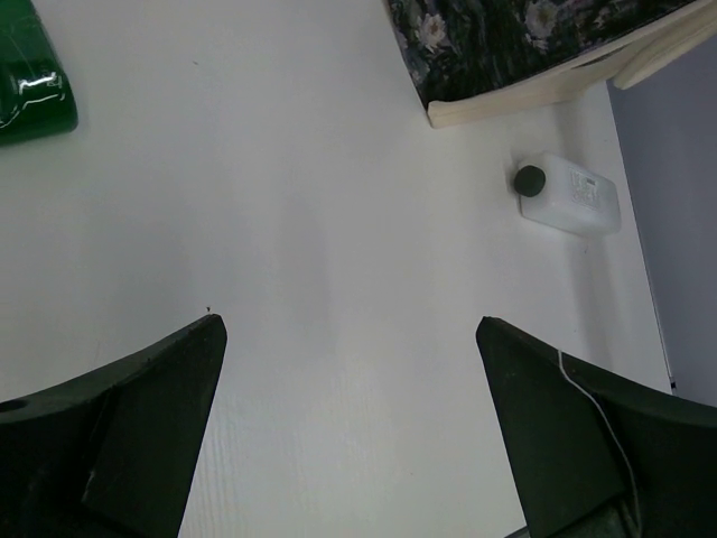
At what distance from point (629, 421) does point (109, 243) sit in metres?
0.294

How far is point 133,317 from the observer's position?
277mm

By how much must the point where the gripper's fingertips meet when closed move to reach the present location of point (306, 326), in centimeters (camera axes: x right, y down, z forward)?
(-4.0, 2.3, 19.5)

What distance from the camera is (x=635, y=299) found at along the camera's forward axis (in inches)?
26.14

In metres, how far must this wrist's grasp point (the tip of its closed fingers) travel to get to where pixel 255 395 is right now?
0.190

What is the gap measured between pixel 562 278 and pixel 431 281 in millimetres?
231

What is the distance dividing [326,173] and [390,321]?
0.142m

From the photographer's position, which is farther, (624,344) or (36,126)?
(624,344)

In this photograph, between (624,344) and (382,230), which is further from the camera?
(624,344)

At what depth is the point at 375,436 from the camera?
0.360 meters

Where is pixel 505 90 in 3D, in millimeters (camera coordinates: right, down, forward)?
(134, -168, 399)

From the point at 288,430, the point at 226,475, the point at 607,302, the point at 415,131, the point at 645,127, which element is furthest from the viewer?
the point at 645,127

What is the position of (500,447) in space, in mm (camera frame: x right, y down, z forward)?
(141, 176, 438)

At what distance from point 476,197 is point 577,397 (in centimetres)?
43.0

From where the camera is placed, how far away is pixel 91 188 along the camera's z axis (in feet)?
0.910

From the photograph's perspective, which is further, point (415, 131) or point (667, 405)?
point (415, 131)

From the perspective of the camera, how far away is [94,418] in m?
0.075

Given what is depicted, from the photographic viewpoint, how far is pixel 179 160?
313 mm

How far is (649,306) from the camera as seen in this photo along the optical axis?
0.683 metres

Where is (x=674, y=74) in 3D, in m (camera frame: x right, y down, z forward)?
(0.541, -0.341, 0.743)

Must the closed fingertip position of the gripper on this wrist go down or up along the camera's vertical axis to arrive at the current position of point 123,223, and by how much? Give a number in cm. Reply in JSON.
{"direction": "up", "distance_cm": 5.2}

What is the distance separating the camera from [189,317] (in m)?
0.297

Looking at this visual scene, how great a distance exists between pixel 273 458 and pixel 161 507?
0.733 ft

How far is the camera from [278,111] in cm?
36.8

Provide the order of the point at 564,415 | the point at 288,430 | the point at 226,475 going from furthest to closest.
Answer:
the point at 288,430 → the point at 226,475 → the point at 564,415

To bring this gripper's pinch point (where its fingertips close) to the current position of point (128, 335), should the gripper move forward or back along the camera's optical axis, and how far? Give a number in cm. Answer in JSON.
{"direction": "forward", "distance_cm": 12.5}

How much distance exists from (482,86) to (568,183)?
0.181m
